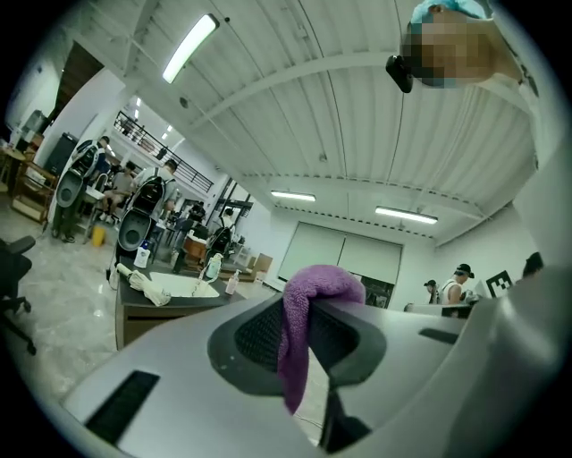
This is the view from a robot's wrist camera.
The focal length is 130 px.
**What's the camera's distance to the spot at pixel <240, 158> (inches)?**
114 inches.

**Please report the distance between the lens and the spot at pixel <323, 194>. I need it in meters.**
Roughly 3.21 meters.

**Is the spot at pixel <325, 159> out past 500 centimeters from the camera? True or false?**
false

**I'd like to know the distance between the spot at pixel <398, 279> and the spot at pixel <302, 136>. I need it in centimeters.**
roughly 414 centimeters

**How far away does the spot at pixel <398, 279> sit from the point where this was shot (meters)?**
Its depth is about 2.99 meters.

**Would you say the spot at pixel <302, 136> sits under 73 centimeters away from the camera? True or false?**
false

